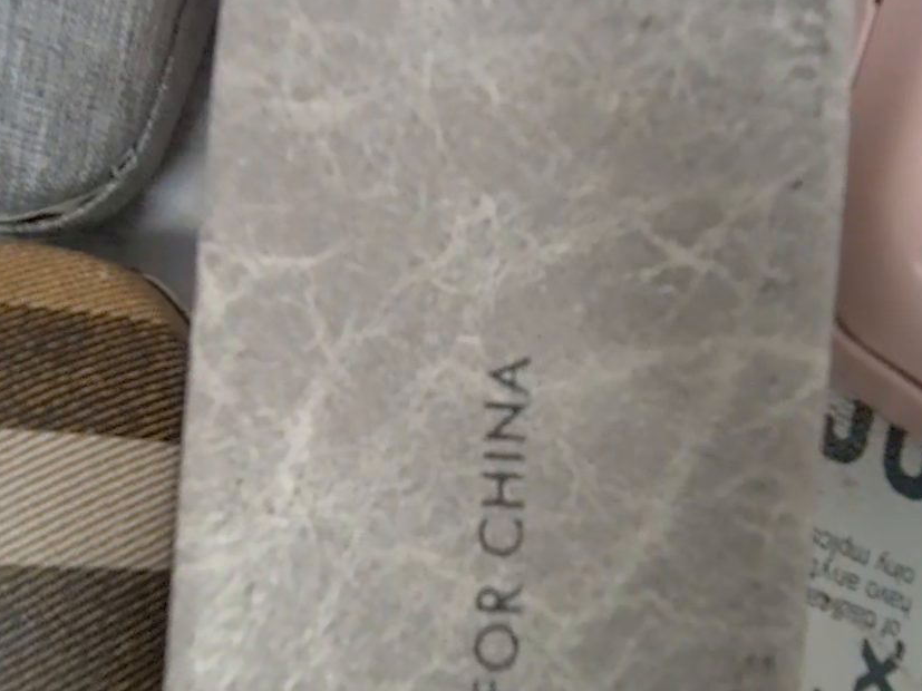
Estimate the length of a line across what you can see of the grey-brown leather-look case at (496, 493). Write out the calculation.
True span ~ 6.3 cm
Edges: (182, 469), (808, 518)
Span in pixels = sqrt((808 - 182)**2 + (518 - 469)**2) = 628 px
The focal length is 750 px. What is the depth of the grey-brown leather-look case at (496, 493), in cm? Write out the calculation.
Depth = focal length * true span / span in pixels = 750 * 6.3 / 628 = 7.5 cm
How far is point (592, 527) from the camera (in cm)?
7.4
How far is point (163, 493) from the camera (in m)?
0.104
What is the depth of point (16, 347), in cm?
10.2
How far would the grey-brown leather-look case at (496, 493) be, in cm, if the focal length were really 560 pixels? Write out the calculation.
Depth = focal length * true span / span in pixels = 560 * 6.3 / 628 = 5.6 cm
